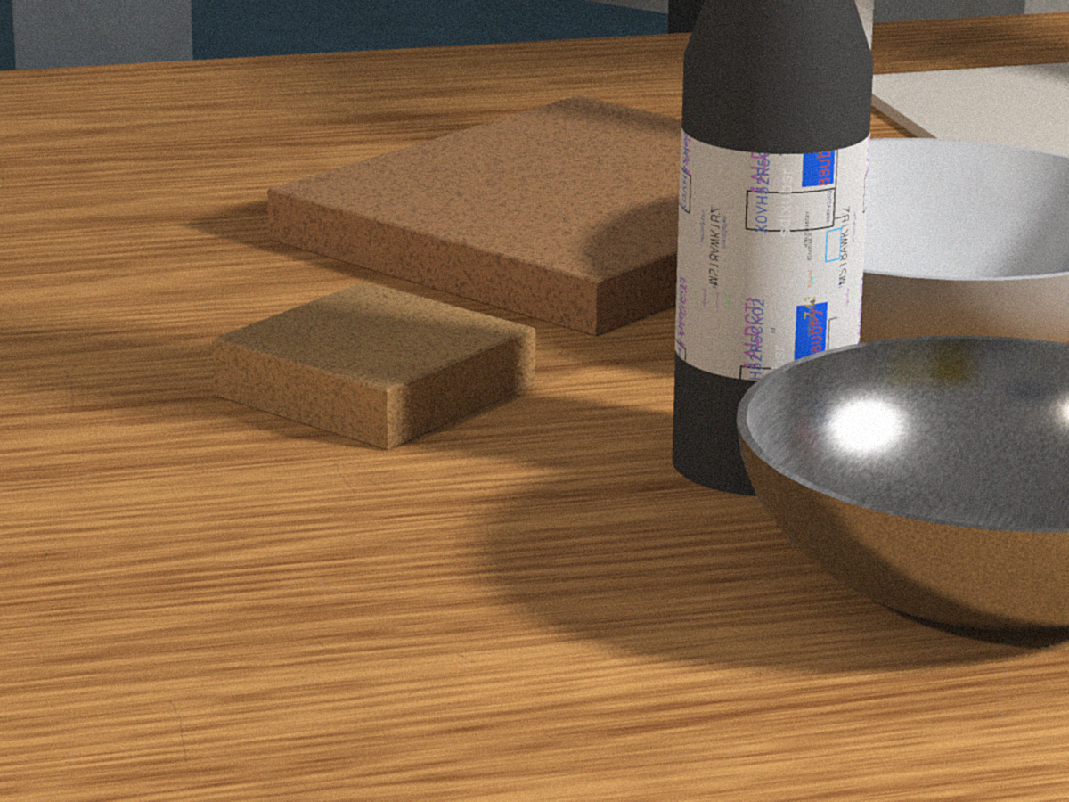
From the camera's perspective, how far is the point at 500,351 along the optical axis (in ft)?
3.34

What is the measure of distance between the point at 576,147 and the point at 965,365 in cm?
33.7

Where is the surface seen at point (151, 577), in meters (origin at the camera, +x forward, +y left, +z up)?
(0.883, 0.116, -0.053)

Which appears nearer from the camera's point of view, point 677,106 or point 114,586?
point 114,586

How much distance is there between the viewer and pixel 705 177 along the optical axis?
0.92m

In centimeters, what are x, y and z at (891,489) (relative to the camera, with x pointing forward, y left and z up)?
(92.5, -11.3, -2.8)

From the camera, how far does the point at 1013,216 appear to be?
1.14 m

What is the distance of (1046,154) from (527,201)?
0.672 ft

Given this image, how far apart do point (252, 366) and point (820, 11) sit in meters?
0.24

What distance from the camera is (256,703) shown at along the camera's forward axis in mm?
807

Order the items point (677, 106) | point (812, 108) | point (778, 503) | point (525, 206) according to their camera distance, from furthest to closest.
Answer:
point (677, 106) → point (525, 206) → point (812, 108) → point (778, 503)

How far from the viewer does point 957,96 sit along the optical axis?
54.62 inches

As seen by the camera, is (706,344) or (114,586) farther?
(706,344)

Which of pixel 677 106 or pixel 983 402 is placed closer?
pixel 983 402

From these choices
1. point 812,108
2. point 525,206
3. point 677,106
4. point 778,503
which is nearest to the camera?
point 778,503

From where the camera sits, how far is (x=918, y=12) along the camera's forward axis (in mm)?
4705

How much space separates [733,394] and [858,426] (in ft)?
0.14

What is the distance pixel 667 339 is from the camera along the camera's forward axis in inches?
42.69

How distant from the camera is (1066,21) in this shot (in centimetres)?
155.3

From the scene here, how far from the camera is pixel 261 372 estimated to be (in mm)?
1006

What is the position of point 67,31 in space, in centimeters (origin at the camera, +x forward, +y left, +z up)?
(415.0, 66.3, 52.4)

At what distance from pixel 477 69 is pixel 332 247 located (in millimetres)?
306

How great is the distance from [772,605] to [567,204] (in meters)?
0.33
